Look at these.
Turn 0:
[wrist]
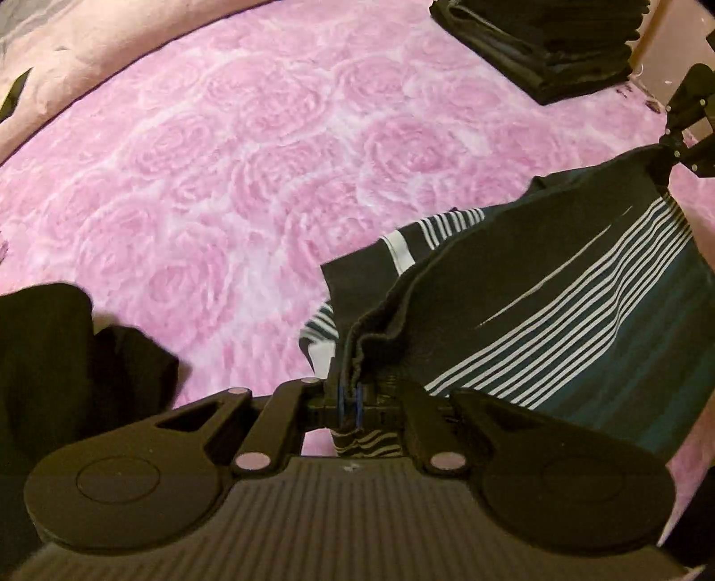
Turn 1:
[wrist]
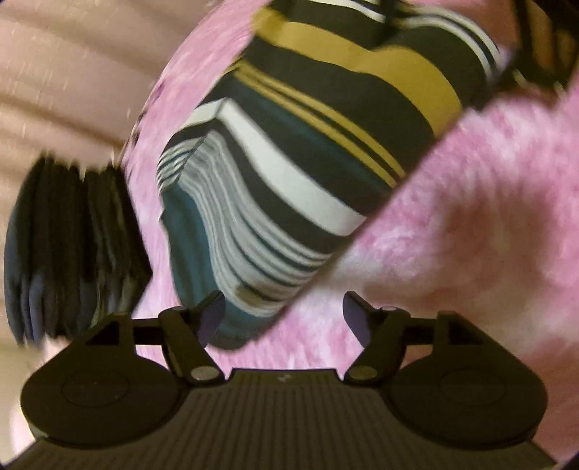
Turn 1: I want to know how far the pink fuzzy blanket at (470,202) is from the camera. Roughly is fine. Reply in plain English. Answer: The camera is 0.13m from the pink fuzzy blanket at (470,202).
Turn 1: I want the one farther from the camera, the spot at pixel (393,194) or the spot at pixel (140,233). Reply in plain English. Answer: The farther one is the spot at pixel (140,233).
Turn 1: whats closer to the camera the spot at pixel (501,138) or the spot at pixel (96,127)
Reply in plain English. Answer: The spot at pixel (501,138) is closer to the camera.
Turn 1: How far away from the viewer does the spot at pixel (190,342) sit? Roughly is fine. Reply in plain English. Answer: Its depth is about 0.08m.
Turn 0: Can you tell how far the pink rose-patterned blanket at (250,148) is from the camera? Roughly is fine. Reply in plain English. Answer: It's roughly 0.34m from the lens.
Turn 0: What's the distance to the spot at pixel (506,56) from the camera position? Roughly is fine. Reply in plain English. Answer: Looks like 0.37m.
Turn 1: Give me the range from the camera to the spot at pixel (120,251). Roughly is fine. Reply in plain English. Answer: Depth: 0.41m.
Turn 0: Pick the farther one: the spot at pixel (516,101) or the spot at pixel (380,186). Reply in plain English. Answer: The spot at pixel (516,101), by depth.
